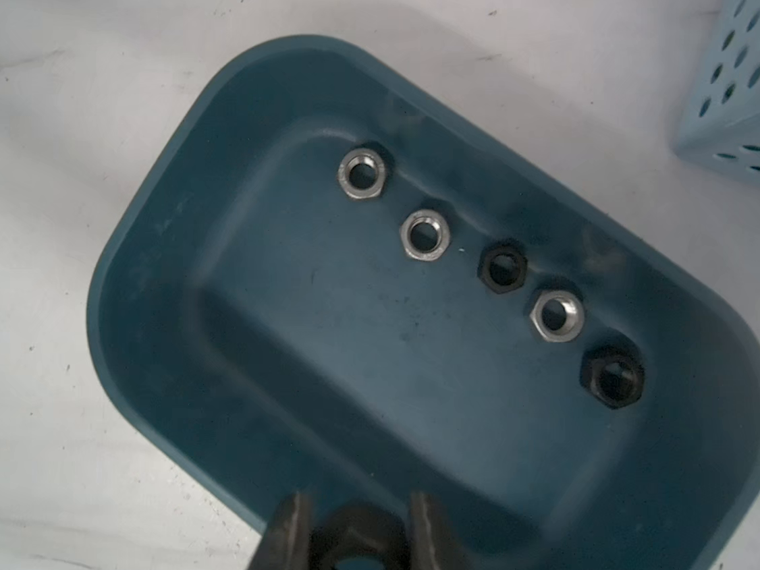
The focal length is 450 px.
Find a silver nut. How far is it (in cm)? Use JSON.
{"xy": [559, 310], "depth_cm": 22.5}
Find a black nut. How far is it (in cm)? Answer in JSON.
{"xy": [613, 369], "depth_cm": 21.5}
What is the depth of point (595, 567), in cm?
20.0
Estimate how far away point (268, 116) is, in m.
0.223
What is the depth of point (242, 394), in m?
0.235
